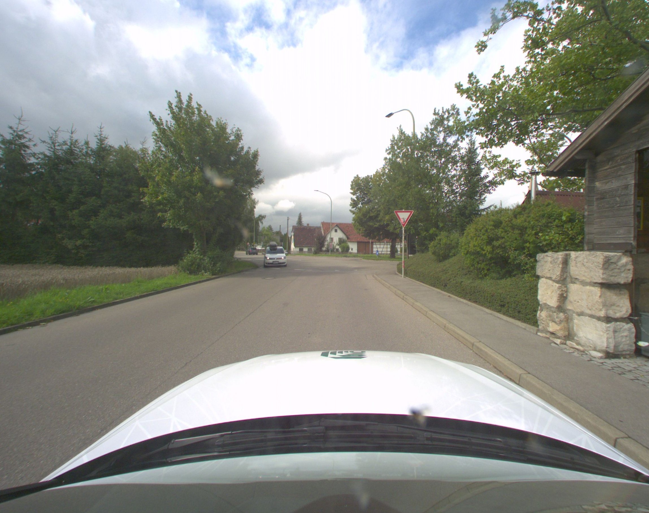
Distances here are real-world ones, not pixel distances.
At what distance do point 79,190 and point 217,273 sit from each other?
1077cm

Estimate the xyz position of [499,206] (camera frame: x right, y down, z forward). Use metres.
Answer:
(4.02, -1.13, 6.01)

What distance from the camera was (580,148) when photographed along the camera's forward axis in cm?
365

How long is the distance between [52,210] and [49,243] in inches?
78.1

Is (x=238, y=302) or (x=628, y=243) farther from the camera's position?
(x=238, y=302)

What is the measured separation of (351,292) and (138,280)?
8.33m

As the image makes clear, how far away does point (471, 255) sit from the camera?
22.4 ft

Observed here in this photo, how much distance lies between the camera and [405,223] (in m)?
12.0

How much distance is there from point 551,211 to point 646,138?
7.71ft

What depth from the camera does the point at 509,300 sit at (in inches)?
194

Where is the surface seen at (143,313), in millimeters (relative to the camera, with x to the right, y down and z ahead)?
(-4273, 1339, 6834)

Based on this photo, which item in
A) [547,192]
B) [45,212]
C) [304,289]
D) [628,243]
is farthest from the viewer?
[45,212]

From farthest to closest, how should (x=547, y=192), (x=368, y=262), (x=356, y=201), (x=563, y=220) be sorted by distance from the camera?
(x=356, y=201), (x=368, y=262), (x=547, y=192), (x=563, y=220)

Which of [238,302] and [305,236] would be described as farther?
[305,236]

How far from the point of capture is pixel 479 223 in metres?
6.03

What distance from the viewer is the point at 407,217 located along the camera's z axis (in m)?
12.0

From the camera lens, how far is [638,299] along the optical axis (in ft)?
12.5

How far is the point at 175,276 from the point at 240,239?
11343 mm

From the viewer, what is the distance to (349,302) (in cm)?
755

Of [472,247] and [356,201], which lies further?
[356,201]

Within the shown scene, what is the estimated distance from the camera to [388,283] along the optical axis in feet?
34.2

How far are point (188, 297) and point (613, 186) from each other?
9991mm

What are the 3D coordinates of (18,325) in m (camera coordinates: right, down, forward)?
(-5.78, 1.28, 5.60)
